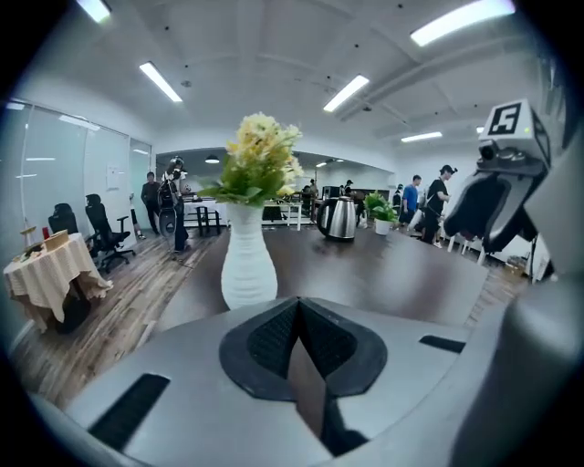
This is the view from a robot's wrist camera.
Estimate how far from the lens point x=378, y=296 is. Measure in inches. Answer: Approx. 10.7 inches.
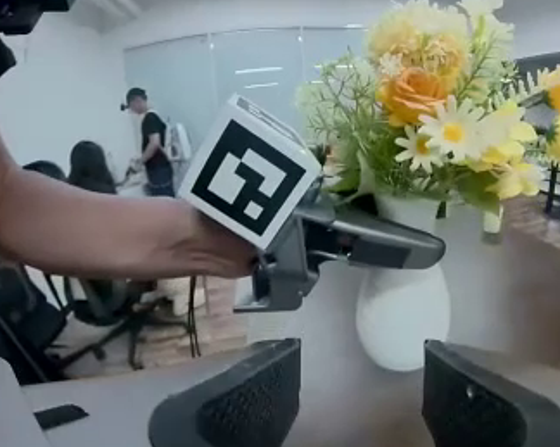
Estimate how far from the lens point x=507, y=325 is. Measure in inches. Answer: Approx. 11.9 inches.
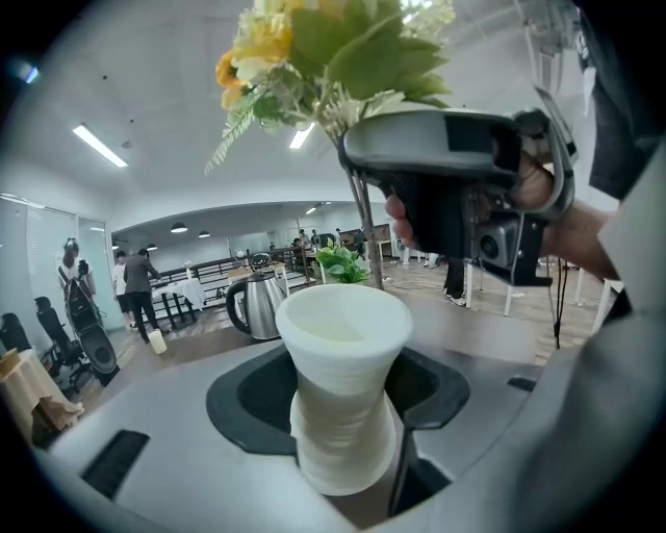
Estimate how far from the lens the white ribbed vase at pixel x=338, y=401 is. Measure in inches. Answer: Approx. 2.6 inches.
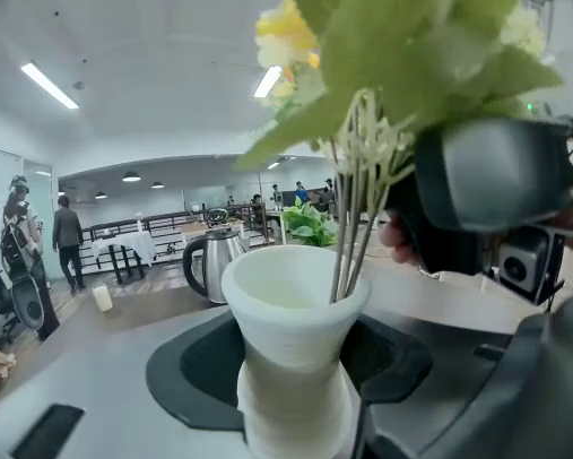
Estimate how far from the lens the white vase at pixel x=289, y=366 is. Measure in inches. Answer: Approx. 2.7 inches.
